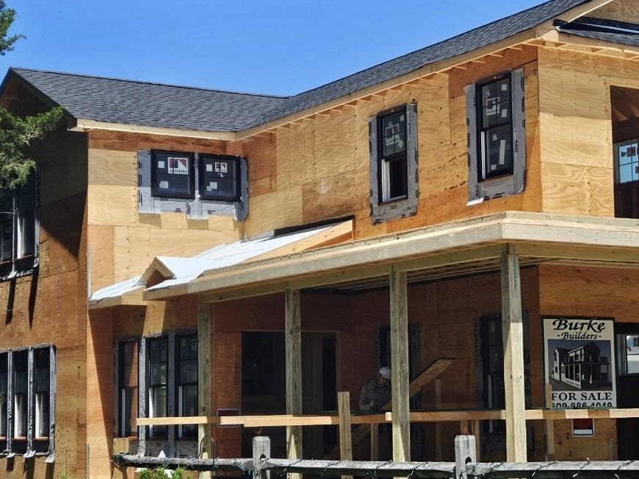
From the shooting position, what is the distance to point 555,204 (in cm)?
1823

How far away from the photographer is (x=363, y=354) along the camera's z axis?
2396 centimetres

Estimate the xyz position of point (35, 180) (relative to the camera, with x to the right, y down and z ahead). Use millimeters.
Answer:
(-5641, -1183, 27239)

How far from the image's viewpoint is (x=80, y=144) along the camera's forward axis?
25.4 meters

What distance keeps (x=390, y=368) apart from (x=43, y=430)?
32.4 feet

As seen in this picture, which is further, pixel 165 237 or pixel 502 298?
pixel 165 237

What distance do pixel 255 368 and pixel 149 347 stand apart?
7.05 feet

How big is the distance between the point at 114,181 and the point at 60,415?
4570 mm

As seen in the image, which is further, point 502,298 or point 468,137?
point 468,137

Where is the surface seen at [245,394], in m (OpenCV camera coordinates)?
(-1.37, 2.87, 25.26)

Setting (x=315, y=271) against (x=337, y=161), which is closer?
(x=315, y=271)

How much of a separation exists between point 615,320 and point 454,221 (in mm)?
3410

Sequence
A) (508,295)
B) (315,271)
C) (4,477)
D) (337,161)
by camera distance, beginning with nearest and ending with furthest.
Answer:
(508,295) < (315,271) < (337,161) < (4,477)

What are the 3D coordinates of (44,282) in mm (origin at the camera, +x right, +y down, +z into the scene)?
(-5345, 836, 26743)

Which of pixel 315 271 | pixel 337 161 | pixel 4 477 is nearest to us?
pixel 315 271

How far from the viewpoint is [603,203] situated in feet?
61.3

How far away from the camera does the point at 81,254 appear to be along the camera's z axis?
25.2 meters

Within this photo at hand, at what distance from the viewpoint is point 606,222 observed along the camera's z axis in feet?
54.7

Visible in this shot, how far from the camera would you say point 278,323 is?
23.1m

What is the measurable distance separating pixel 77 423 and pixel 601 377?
1060cm

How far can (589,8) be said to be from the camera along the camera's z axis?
18.8m

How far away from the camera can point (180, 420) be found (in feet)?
69.9

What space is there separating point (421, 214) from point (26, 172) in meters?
9.23
